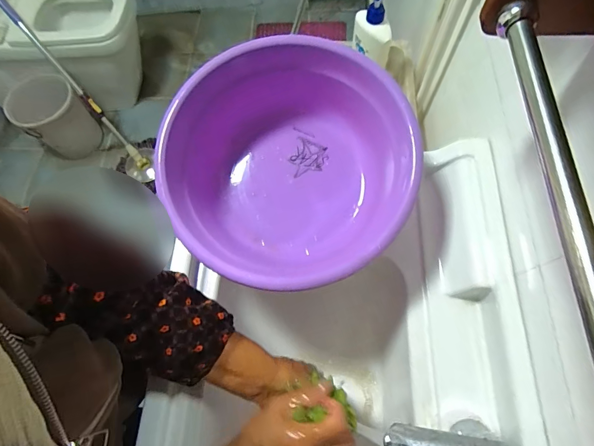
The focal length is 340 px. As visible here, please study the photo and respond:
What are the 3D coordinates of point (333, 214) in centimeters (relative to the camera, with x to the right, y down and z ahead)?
(5.4, -1.2, 51.5)

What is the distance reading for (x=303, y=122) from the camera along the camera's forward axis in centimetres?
53.6

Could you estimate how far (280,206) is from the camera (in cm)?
52.7

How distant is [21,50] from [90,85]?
0.781 feet

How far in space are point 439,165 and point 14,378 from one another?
525mm

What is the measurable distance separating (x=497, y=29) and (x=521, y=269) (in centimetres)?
28.4

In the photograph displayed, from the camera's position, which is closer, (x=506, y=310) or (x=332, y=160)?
(x=506, y=310)

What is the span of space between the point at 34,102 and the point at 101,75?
39.2 cm

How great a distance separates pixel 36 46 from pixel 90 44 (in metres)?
0.178

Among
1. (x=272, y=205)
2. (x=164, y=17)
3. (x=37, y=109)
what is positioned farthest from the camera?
(x=164, y=17)

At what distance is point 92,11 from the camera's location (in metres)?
1.354

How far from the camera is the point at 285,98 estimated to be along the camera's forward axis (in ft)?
1.687

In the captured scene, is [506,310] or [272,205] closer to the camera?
[506,310]

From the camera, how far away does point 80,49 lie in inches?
50.75

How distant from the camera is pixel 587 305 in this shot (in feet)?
0.630

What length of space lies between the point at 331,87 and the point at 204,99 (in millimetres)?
176

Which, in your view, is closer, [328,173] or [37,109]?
[328,173]

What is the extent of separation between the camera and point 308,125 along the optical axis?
537 mm

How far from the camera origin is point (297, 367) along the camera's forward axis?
0.425 metres

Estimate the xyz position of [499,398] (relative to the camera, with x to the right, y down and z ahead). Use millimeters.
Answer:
(243, 209, 411)

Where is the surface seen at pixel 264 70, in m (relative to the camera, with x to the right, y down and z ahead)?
(-0.045, -0.210, 0.474)

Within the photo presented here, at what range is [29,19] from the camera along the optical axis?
1.366 metres

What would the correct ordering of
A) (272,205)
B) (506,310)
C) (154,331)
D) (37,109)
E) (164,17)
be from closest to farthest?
1. (154,331)
2. (506,310)
3. (272,205)
4. (37,109)
5. (164,17)
